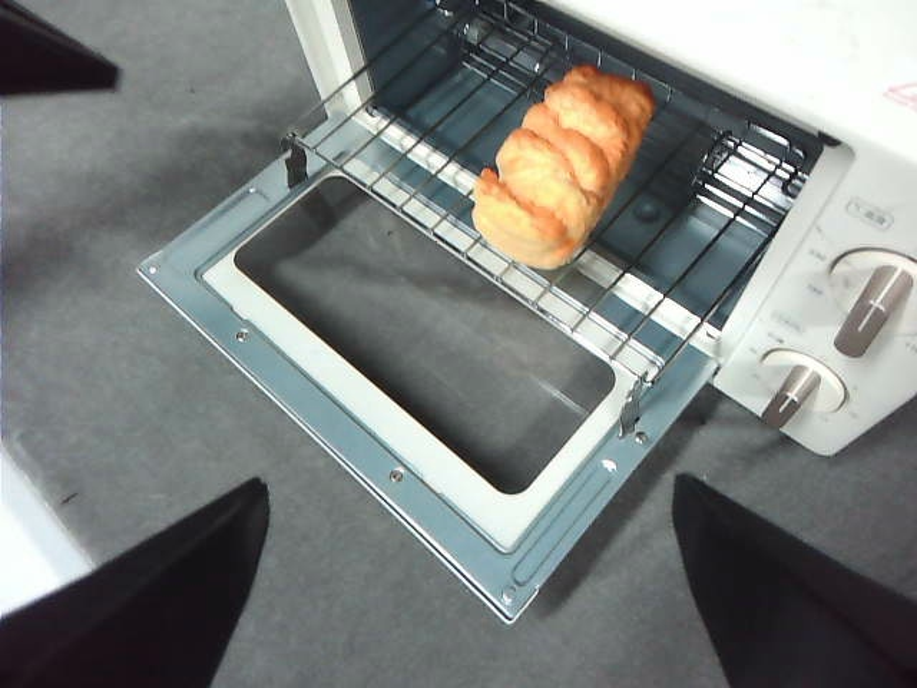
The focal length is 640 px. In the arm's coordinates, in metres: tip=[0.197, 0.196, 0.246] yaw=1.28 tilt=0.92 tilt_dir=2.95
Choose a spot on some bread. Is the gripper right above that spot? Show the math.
Bread: at (565, 161)
Where the gripper would land: (525, 644)
Error right in the picture ≈ 0.033 m
Error up in the picture ≈ 0.195 m
Picture right, in the arm's axes = (cos(yaw), sin(yaw)) = (cos(1.28), sin(1.28)) = (0.287, 0.958)
Picture up, in the arm's axes = (-sin(yaw), cos(yaw)) = (-0.958, 0.287)
Move = error right · picture right + error up · picture up = 0.033 · (0.287, 0.958) + 0.195 · (-0.958, 0.287) = (-0.177, 0.088) m
New position = tip + move = (0.197, 0.196) + (-0.177, 0.088) = (0.020, 0.284) m
Length of the move = √((-0.177)² + 0.088²) = 0.198 m
Lined up (within 0.02 m)? 0.198 ≥ 0.02, so no
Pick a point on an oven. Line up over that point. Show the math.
Oven: at (492, 393)
Where the gripper would land: (525, 644)
Error right in the picture ≈ -0.014 m
Error up in the picture ≈ 0.133 m
Picture right, in the arm's axes = (cos(yaw), sin(yaw)) = (cos(1.28), sin(1.28)) = (0.287, 0.958)
Picture up, in the arm's axes = (-sin(yaw), cos(yaw)) = (-0.958, 0.287)
Move = error right · picture right + error up · picture up = -0.014 · (0.287, 0.958) + 0.133 · (-0.958, 0.287) = (-0.131, 0.025) m
New position = tip + move = (0.197, 0.196) + (-0.131, 0.025) = (0.066, 0.221) m
Length of the move = √((-0.131)² + 0.025²) = 0.133 m
Lined up before moving (within 0.02 m)? 0.133 ≥ 0.02, so no
